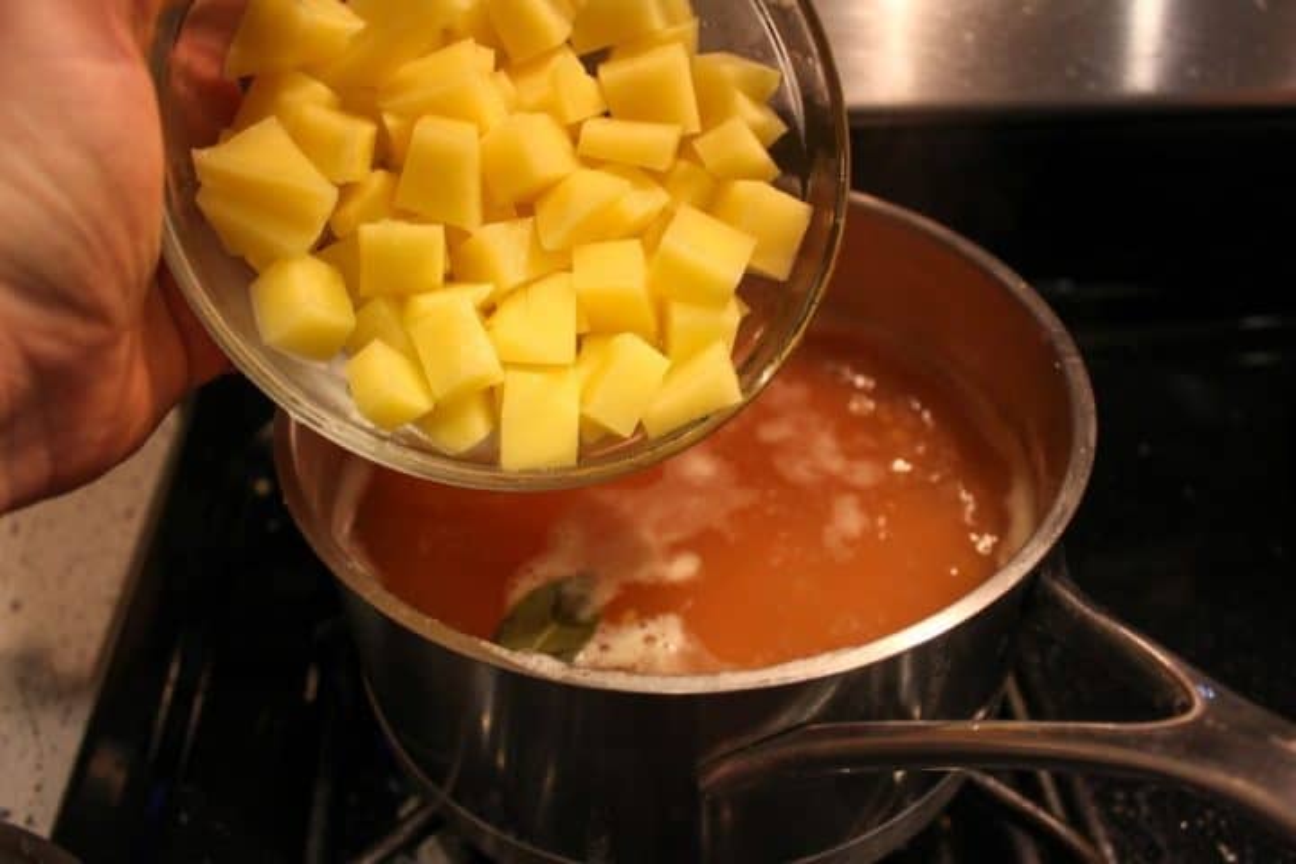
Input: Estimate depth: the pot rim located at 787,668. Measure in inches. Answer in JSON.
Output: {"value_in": 20.0}
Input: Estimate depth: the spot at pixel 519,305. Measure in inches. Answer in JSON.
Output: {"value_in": 21.2}
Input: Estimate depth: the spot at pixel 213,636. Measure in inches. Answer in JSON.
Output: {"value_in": 26.5}
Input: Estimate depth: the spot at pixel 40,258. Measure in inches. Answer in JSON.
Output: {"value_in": 19.8}
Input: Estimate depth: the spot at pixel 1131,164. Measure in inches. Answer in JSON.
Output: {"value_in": 29.9}
